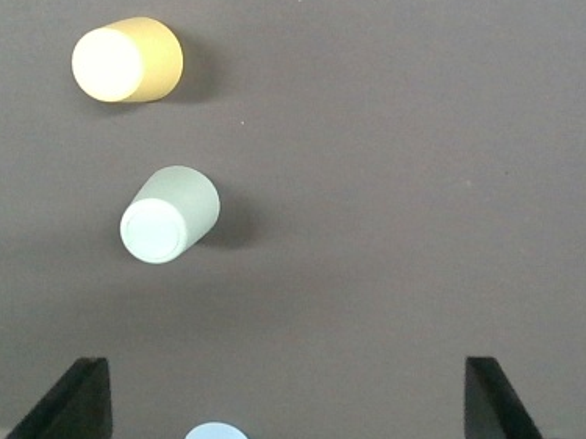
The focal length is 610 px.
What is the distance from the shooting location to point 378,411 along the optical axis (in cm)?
64.1

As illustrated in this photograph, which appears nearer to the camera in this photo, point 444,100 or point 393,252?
point 444,100

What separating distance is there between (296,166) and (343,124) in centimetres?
5.9

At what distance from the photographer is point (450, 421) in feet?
2.096

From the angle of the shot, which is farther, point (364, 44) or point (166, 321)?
point (166, 321)

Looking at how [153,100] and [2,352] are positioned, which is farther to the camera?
[2,352]

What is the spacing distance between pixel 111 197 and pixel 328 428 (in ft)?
1.070

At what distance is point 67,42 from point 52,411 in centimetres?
48.5

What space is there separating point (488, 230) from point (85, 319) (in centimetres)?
41.0

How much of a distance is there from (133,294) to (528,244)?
0.390m

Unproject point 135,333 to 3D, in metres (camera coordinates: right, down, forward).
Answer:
(-0.159, 0.114, 0.631)

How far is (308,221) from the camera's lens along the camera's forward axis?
0.582 metres

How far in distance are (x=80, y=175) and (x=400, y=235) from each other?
1.022 feet

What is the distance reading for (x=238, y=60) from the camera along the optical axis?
53.9cm

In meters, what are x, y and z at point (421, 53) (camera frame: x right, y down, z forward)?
(0.115, -0.148, 0.526)

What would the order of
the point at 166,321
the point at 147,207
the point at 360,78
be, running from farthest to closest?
1. the point at 166,321
2. the point at 360,78
3. the point at 147,207

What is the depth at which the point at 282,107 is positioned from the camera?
1.804ft

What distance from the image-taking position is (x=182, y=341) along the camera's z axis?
2.068ft

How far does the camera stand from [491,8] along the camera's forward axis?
0.510 meters

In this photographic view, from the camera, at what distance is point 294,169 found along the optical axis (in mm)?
567

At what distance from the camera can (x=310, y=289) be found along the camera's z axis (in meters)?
0.603

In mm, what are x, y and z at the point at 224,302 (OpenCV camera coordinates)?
(-68, 81, 614)

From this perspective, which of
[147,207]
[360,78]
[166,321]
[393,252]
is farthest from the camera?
[166,321]
